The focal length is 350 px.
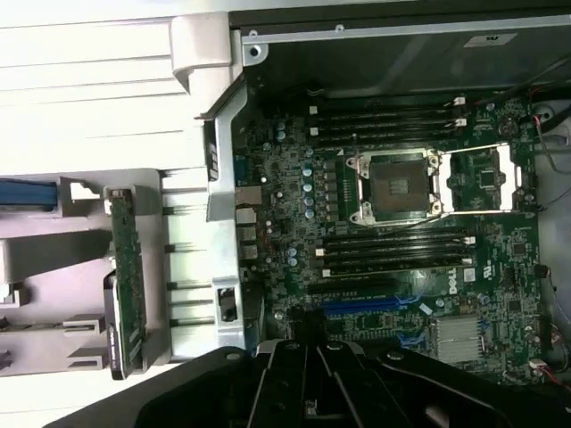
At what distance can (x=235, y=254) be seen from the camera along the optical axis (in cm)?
20.4

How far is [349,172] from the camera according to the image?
13.88 inches

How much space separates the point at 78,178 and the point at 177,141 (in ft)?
0.362

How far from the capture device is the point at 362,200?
35.0cm

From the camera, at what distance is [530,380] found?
0.363 m

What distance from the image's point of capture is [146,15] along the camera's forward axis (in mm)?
365

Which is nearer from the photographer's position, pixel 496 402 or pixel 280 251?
pixel 496 402

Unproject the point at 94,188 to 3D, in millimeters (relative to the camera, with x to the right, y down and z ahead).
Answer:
(-199, -31, 364)

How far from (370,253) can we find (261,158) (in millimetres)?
145

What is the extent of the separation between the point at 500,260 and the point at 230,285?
29.7 centimetres

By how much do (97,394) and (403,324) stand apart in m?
0.333

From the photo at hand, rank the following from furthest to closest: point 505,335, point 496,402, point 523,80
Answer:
point 505,335 → point 523,80 → point 496,402

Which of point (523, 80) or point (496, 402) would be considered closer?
point (496, 402)

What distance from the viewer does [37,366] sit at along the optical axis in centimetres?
36.8

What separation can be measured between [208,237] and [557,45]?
0.951ft

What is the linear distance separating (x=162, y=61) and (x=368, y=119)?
22.2 centimetres

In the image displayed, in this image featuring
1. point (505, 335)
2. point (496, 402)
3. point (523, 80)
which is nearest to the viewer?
point (496, 402)

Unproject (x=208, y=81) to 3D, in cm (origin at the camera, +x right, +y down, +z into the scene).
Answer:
(-4.4, -8.0, 20.3)

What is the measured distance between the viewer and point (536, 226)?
0.358m

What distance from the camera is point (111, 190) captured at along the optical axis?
1.056 feet

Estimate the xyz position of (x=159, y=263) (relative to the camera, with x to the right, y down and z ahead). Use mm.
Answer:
(-132, 47, 368)

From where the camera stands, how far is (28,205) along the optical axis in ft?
0.967

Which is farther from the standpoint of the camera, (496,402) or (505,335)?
(505,335)
